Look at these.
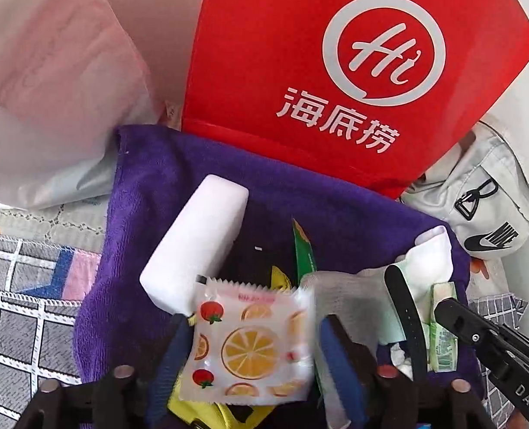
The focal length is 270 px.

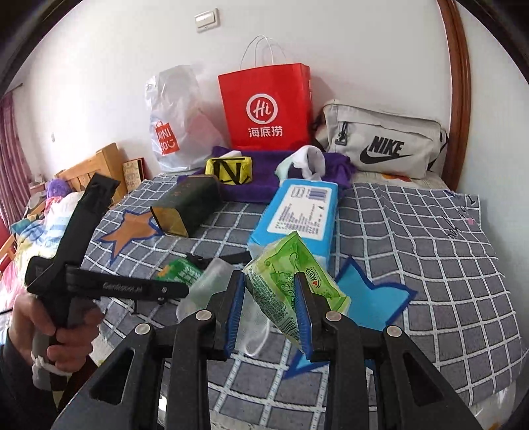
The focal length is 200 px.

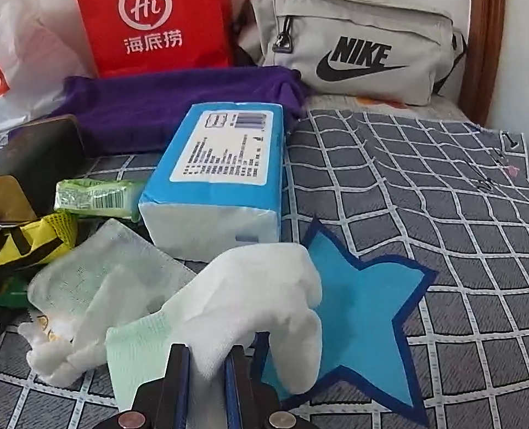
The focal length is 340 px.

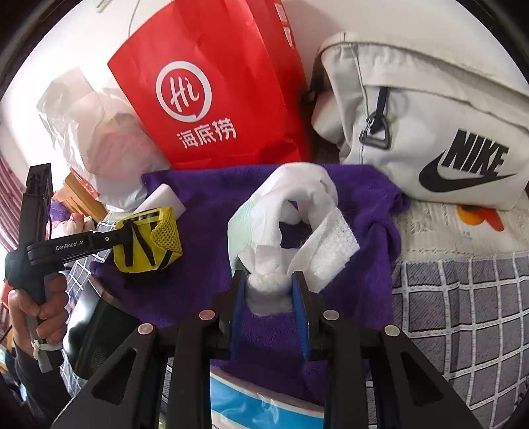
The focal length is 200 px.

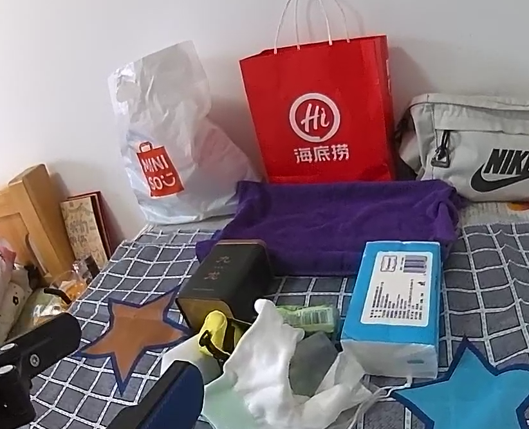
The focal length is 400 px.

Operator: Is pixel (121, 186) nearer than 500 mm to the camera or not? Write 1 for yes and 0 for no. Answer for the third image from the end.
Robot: 1
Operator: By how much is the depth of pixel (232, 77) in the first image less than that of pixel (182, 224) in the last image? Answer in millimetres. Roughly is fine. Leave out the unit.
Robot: 609
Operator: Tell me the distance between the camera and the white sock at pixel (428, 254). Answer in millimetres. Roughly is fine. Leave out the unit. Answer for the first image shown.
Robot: 205
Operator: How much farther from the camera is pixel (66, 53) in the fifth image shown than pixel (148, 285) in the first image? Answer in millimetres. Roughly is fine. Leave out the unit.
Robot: 768
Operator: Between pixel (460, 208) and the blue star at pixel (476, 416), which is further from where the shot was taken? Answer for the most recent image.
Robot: pixel (460, 208)
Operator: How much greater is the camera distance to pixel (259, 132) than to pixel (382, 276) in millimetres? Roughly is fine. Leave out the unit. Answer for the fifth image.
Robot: 296
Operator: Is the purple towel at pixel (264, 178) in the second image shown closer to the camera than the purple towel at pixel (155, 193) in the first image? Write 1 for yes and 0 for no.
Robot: 0
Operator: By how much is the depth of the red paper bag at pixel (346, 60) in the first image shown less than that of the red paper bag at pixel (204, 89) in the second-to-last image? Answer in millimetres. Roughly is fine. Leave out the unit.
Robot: 39
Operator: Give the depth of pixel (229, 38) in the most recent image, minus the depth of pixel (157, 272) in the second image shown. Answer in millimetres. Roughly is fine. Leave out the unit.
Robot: 479
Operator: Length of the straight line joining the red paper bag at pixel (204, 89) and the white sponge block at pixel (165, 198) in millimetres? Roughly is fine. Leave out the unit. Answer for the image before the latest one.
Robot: 157
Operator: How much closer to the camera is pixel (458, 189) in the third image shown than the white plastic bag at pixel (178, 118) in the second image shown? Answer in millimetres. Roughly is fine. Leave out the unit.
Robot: 145
